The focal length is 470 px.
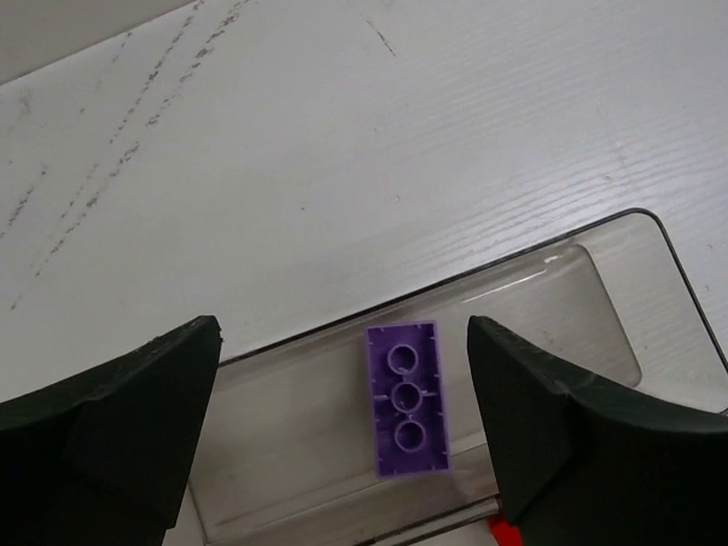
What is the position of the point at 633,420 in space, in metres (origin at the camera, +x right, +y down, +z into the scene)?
(0.038, 0.021, 0.067)

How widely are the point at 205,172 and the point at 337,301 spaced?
0.315 feet

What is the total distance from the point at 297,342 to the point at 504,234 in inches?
4.46

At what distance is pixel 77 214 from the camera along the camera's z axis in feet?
0.800

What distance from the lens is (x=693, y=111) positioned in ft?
0.763

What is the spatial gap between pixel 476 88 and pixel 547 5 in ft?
0.191

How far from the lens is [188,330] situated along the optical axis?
128 mm

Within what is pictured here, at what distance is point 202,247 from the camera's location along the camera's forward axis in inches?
9.38

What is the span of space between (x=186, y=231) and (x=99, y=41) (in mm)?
118

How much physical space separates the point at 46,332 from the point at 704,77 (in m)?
0.355

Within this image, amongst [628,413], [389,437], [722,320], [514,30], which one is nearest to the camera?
[628,413]

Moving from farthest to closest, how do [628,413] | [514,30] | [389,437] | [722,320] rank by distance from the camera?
[514,30]
[722,320]
[389,437]
[628,413]

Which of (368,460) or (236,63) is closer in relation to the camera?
(368,460)

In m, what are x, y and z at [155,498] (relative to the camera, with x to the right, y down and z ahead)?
(-0.047, 0.050, 0.104)

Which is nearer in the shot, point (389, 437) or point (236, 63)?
point (389, 437)

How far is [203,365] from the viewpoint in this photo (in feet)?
0.446

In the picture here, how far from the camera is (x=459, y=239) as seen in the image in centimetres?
23.2

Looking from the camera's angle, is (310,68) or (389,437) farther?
(310,68)

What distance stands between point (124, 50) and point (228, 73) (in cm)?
6.0

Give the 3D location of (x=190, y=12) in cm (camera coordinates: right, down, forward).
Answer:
(-9.4, -14.1, 25.3)

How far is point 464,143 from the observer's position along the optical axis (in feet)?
0.778

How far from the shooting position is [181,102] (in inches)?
9.76

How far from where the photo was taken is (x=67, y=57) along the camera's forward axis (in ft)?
0.833
